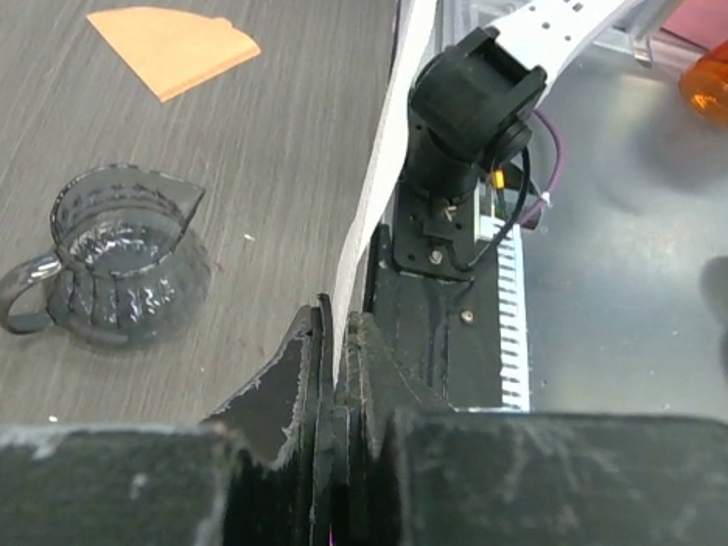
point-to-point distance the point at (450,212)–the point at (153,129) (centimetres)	25.9
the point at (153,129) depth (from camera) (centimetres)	49.8
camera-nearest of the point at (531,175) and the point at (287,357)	point at (287,357)
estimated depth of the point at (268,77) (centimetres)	55.6
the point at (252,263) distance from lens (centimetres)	46.7
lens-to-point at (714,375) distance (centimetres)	52.8
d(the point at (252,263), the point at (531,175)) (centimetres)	28.3
